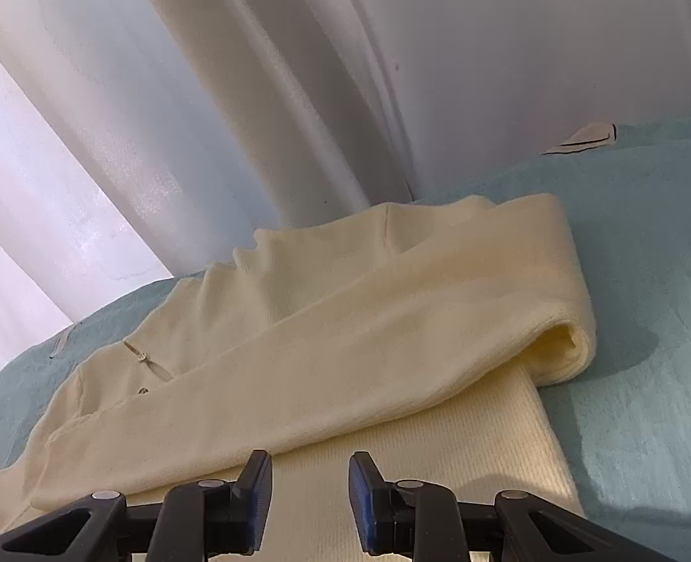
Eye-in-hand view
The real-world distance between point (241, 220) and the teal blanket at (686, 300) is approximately 43.2 centimetres.
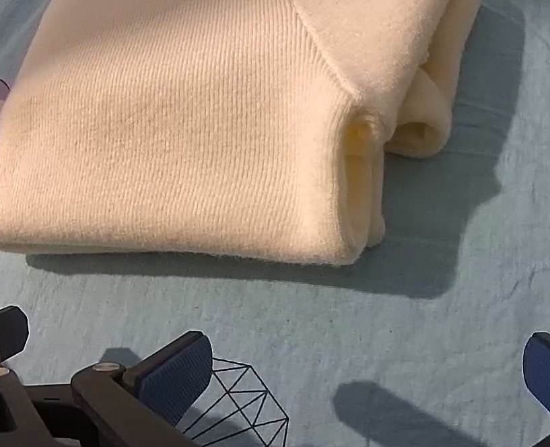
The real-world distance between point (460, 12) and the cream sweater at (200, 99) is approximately 13.8 centimetres.
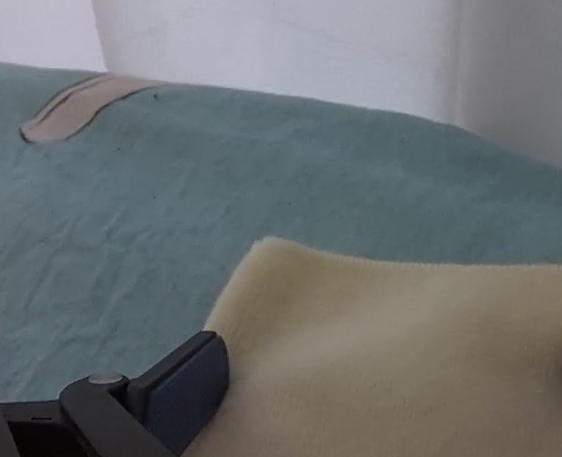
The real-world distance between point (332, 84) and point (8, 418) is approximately 26.1 centimetres.
